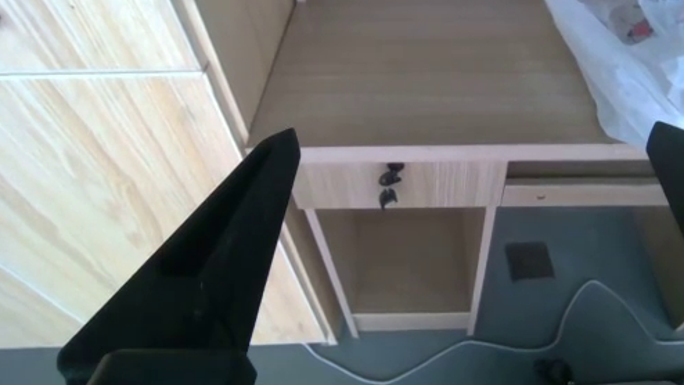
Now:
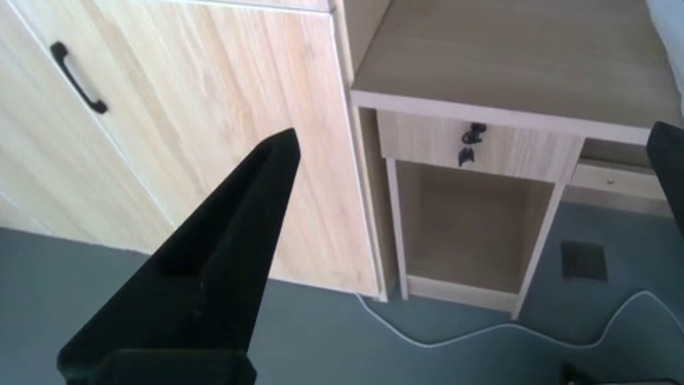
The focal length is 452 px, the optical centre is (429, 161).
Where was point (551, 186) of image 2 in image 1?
[483, 209]
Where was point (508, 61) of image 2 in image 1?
[417, 89]
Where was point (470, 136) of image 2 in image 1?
[387, 177]
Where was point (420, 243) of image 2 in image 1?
[361, 276]
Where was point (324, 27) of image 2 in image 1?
[199, 86]
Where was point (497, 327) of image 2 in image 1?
[455, 347]
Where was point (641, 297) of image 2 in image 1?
[589, 286]
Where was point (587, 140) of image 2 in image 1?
[511, 163]
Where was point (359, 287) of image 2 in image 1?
[302, 337]
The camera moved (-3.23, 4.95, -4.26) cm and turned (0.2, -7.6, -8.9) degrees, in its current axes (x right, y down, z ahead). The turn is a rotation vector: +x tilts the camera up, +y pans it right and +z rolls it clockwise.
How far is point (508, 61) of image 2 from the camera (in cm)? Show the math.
In image 1: (417, 89)
Lens distortion: small
Corrected for the turn = (417, 89) rotated by (-0.2, 7.6, 8.9) degrees = (488, 94)
Parallax in y = 94 - 61 = 33 px
Pixels from centre = 94 - 161 = -67 px
Depth = (focal length * move down - pixels from centre * move ahead) / parallax = (452 * 4.95 - (-67) * (-4.26)) / 33 = (2237.4 - 285.42) / 33 = 1951.98 / 33 = 59.2 cm
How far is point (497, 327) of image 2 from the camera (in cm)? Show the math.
In image 1: (455, 347)
Lens distortion: small
Corrected for the turn = (455, 347) rotated by (-0.2, 7.6, 8.9) degrees = (486, 358)
Parallax in y = 358 - 327 = 31 px
Pixels from centre = 358 - 161 = 197 px
Depth = (focal length * move down - pixels from centre * move ahead) / parallax = (452 * 4.95 - 197 * (-4.26)) / 31 = (2237.4 - (-839.22)) / 31 = 3076.62 / 31 = 99.2 cm
